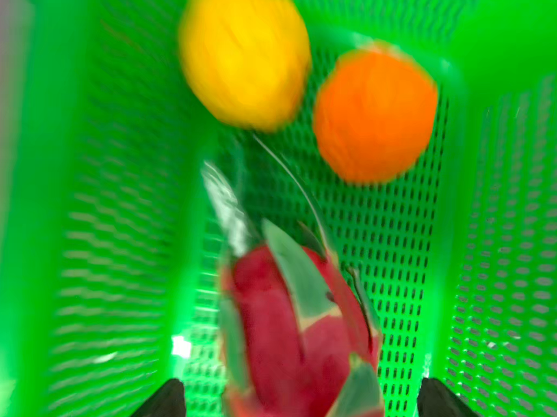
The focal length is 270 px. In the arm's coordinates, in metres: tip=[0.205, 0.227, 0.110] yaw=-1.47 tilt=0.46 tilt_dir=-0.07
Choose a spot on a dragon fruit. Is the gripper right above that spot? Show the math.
Dragon fruit: at (293, 327)
Where the gripper would land: (307, 361)
Offset right in the image ≈ -0.006 m
Offset up in the image ≈ 0.012 m
Image right, in the arm's axes = (cos(yaw), sin(yaw)) = (cos(-1.47), sin(-1.47)) = (0.101, -0.995)
Image up, in the arm's axes = (-sin(yaw), cos(yaw)) = (0.995, 0.101)
Move = offset right × image right + offset up × image up = -0.006 × (0.101, -0.995) + 0.012 × (0.995, 0.101) = (0.011, 0.007) m
New position = tip + move = (0.205, 0.227) + (0.011, 0.007) = (0.216, 0.234) m
Length of the move = √(0.011² + 0.007²) = 0.013 m
Lined up (within 0.02 m)? 0.013 < 0.02, so yes
